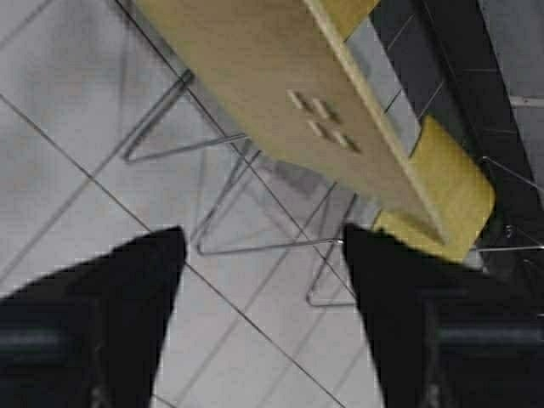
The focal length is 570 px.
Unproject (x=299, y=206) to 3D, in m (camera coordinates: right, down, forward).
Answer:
(0.070, -0.038, 1.523)

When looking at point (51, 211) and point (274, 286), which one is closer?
point (51, 211)

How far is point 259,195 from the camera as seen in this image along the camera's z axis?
1.46 meters

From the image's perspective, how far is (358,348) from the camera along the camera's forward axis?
1843 millimetres

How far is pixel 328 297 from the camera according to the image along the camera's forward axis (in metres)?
1.70

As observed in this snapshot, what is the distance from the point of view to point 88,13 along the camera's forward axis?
100.8 cm

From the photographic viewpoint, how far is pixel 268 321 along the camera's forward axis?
5.177 ft

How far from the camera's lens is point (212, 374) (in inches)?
58.37

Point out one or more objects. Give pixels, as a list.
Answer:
- backrest (280, 102)

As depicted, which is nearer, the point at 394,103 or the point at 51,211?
the point at 51,211

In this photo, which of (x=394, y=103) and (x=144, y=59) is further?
(x=394, y=103)

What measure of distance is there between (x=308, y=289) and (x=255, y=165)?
43.3cm

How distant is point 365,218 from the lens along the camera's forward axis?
62.50 inches

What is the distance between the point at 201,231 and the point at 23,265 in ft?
1.43

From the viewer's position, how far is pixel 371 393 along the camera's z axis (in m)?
1.93

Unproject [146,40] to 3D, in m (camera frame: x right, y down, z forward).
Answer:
(-0.248, -0.352, 1.104)

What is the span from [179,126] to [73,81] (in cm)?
24.4

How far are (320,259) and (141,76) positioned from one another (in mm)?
781
